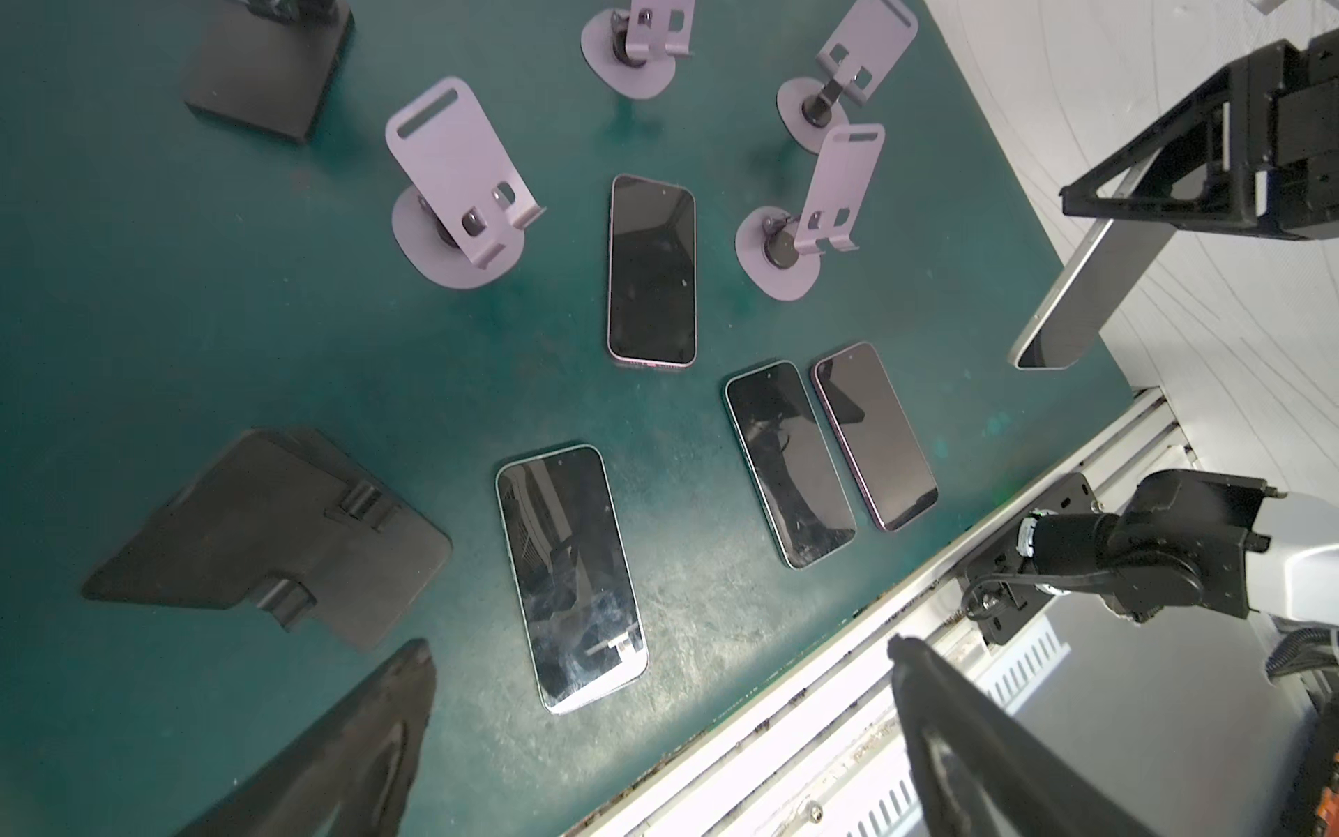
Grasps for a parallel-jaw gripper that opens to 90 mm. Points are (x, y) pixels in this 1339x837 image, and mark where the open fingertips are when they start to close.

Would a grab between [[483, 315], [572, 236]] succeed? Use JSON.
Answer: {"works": false, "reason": "slips"}

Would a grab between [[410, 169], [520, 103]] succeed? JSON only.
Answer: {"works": false, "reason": "finger_hits_object"}

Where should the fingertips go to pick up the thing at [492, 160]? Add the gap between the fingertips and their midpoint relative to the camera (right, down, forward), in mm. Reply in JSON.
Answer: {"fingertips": [[389, 199], [510, 135]], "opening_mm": 82, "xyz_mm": [-123, -131, 277]}

